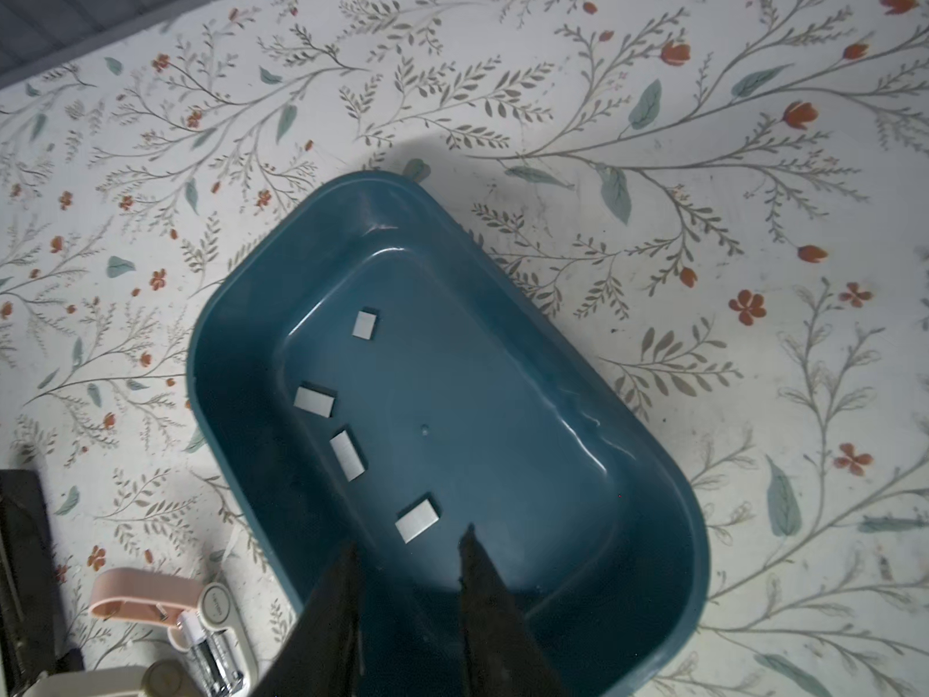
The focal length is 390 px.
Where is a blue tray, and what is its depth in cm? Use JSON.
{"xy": [211, 337], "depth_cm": 22.3}
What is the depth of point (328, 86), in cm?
30.2
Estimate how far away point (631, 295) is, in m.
0.221
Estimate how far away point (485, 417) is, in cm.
22.6
